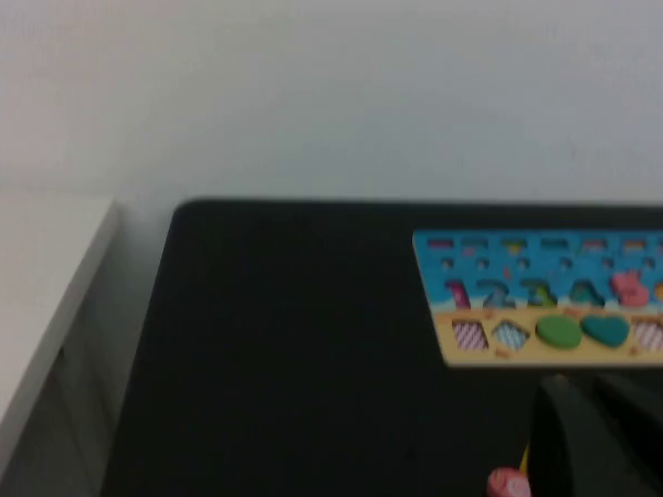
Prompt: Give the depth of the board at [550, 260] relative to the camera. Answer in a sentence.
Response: The depth of the board at [550, 260] is 66.7 cm.

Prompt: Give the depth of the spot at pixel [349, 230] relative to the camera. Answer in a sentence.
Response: The depth of the spot at pixel [349, 230] is 70.3 cm.

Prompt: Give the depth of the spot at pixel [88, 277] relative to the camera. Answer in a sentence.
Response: The depth of the spot at pixel [88, 277] is 64.1 cm.

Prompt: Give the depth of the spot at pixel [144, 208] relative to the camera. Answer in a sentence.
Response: The depth of the spot at pixel [144, 208] is 74.6 cm.

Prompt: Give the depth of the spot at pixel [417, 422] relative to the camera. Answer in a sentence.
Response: The depth of the spot at pixel [417, 422] is 49.5 cm.

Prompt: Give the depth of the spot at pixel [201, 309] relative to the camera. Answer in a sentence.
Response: The depth of the spot at pixel [201, 309] is 58.8 cm.

